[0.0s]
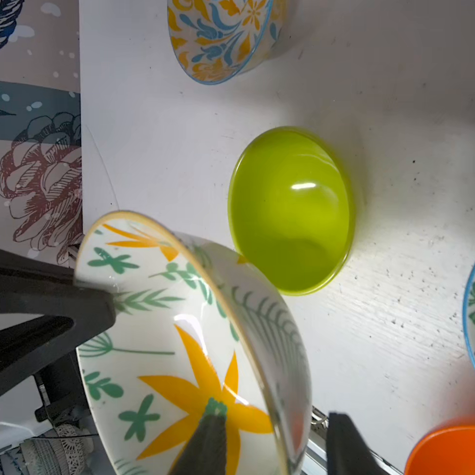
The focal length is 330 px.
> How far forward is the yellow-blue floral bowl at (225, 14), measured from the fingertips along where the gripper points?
29.1 cm from the fingertips.
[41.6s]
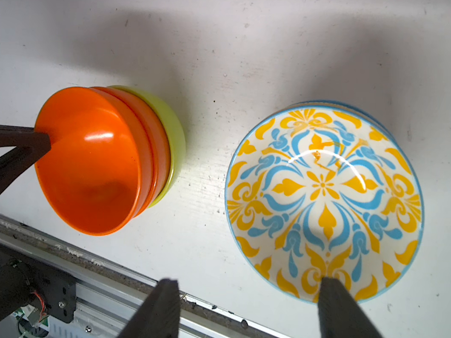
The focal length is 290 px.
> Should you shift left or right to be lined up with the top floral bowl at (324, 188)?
Easy: right.
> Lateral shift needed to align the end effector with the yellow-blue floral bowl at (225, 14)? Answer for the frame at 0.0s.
4.6 cm to the left, more or less.
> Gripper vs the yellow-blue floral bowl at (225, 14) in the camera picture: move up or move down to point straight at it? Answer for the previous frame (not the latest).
Up in the wrist-cam view.
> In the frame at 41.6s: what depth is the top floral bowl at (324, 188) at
It's 21.9 cm away.
